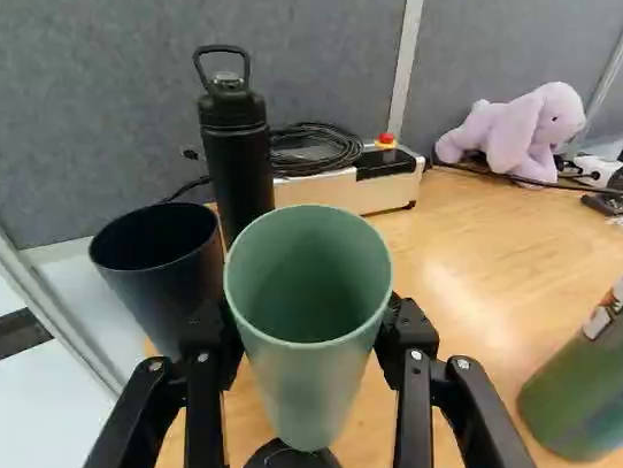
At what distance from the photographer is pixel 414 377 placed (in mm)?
111

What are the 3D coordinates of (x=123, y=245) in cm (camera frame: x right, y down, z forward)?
(-15.6, 1.0, 22.6)

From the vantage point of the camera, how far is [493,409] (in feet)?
0.320

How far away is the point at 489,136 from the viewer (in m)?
0.637

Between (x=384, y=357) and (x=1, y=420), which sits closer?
(x=384, y=357)

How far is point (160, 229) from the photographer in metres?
0.249

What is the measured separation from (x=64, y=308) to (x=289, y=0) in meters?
0.796

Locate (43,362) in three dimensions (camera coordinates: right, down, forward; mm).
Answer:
(-1010, 484, 1000)

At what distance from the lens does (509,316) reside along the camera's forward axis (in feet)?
1.144

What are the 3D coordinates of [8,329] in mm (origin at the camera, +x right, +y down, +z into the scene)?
(-1280, 403, 1116)

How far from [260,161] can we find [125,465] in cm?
26.8

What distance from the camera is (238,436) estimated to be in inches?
9.55

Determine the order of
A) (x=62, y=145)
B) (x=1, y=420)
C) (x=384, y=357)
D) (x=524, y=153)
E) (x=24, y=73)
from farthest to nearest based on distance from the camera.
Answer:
(x=1, y=420), (x=524, y=153), (x=62, y=145), (x=24, y=73), (x=384, y=357)

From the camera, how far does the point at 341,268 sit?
0.167 metres

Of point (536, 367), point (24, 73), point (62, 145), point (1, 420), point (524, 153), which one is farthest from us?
point (1, 420)

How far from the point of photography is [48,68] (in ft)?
1.342

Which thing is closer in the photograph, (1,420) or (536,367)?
(536,367)

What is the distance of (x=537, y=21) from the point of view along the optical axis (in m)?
0.680

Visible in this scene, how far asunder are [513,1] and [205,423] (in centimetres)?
95.5

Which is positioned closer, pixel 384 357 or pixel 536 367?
pixel 384 357

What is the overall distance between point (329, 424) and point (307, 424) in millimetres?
15

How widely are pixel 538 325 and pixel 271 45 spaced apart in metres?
0.606

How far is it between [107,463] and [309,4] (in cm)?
63.5
